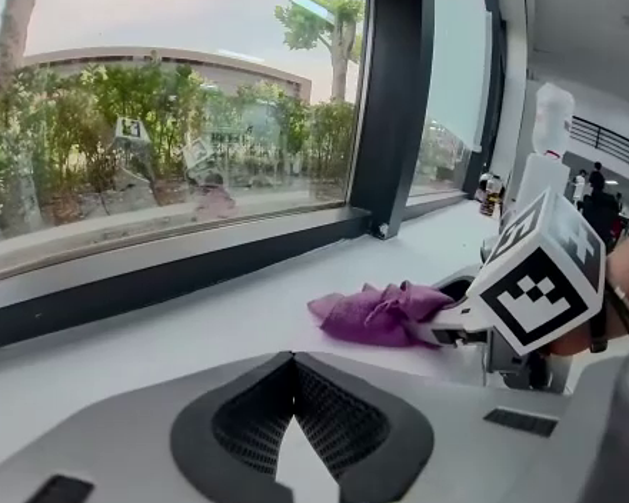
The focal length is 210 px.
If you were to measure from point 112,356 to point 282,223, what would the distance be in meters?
0.301

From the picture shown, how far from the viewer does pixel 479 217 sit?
101.0 centimetres

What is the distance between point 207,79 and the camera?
0.234 meters

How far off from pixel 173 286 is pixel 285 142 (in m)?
0.306

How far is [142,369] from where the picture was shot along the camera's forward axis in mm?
149

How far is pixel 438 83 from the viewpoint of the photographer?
690 mm

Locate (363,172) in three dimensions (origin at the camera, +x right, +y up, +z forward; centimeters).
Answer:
(11.8, 18.6, 49.0)

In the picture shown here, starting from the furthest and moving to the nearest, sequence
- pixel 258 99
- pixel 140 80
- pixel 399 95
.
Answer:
1. pixel 399 95
2. pixel 258 99
3. pixel 140 80

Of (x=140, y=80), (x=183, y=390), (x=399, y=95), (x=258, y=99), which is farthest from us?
(x=399, y=95)

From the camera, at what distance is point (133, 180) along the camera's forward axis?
0.221 m

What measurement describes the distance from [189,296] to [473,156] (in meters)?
2.142

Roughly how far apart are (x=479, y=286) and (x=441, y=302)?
0.084 m

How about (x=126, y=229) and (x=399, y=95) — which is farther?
(x=399, y=95)

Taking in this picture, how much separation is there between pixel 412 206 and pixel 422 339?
578 mm

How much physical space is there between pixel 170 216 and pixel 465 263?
1.993 feet

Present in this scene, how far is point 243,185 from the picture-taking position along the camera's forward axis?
1.134 ft

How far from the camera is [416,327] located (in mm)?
217

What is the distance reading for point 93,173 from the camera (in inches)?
7.10

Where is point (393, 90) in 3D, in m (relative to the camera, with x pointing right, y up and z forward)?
(0.173, 0.334, 0.383)

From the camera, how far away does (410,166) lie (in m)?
0.449

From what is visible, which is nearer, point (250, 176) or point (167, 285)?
point (167, 285)

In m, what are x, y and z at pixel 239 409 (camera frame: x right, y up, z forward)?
(-0.025, -0.056, 0.063)

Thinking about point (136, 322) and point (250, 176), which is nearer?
point (136, 322)
